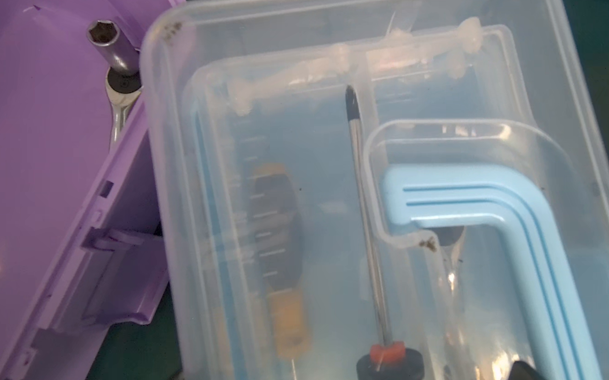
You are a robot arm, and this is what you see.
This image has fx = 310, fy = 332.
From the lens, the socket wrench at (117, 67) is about 21 cm away.
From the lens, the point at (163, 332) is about 20 cm away.
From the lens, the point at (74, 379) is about 19 cm away.
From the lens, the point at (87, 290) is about 16 cm away.
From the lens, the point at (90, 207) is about 15 cm away.
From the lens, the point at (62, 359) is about 17 cm away.
